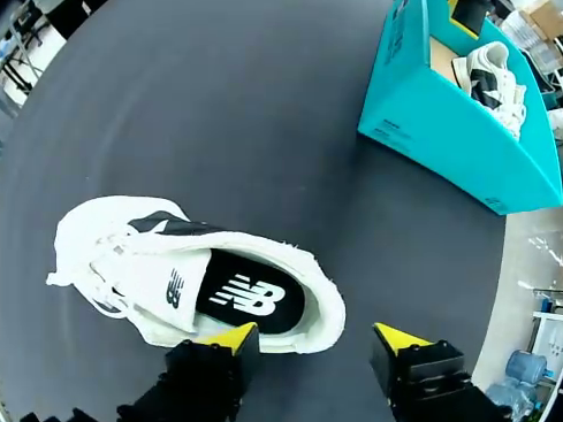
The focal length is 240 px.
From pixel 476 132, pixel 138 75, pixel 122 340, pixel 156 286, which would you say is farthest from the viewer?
pixel 138 75

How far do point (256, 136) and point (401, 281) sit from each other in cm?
23.7

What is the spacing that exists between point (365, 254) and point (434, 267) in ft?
0.349

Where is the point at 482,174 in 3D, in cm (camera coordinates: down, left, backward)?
(-5.6, -25.0, -22.6)

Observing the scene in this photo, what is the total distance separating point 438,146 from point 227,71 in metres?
0.274

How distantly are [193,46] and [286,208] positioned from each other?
0.278 m

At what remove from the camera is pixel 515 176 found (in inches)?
7.46

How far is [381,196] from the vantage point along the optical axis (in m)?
0.267

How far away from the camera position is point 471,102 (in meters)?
0.147

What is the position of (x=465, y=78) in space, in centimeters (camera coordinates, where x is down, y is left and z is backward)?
(-26.3, -32.3, -30.2)

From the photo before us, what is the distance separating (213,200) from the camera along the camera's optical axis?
0.799 ft

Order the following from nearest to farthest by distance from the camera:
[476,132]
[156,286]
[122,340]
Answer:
1. [156,286]
2. [476,132]
3. [122,340]

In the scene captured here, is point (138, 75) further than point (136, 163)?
Yes

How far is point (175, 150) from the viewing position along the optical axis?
0.248 meters

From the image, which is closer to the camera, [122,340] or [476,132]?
[476,132]

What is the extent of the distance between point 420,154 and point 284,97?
0.182 meters

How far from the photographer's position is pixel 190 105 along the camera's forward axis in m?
0.259

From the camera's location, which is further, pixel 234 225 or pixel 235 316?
pixel 234 225

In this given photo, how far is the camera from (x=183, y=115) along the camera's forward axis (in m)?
0.256

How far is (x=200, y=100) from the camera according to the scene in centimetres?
26.2

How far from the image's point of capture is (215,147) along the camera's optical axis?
9.98 inches

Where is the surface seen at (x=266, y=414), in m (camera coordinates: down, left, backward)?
(0.231, 0.027, -0.206)

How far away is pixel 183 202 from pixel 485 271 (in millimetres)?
433
